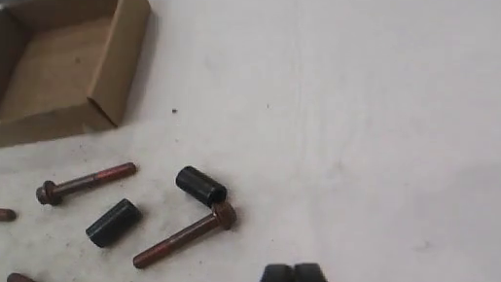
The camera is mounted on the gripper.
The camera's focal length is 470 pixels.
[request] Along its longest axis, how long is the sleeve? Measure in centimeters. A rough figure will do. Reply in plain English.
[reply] At full length, the sleeve measures close to 4 cm.
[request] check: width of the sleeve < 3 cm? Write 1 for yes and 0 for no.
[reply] 1
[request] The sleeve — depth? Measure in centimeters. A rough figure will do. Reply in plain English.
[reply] The camera sees the sleeve at a depth of 32 cm.
